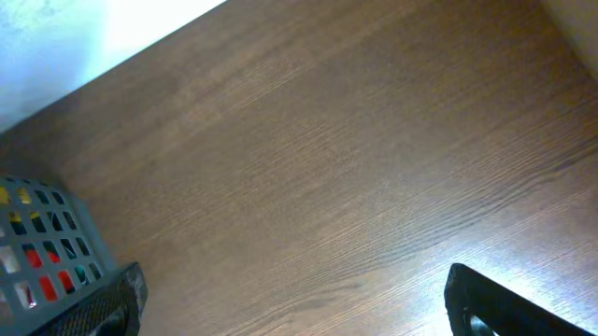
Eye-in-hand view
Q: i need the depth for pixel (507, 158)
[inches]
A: 14.4 in.
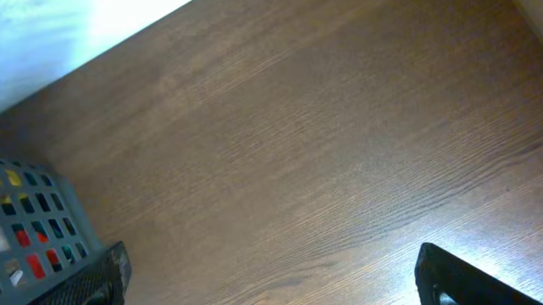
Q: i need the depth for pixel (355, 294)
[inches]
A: 14.5 in.
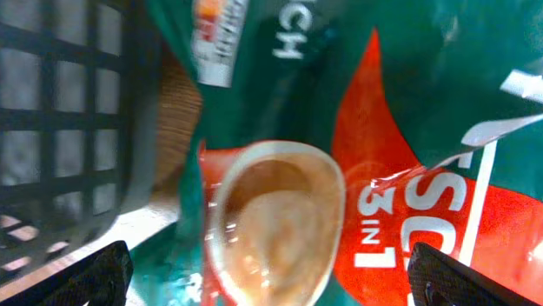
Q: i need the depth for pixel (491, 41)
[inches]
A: 2.8 in.
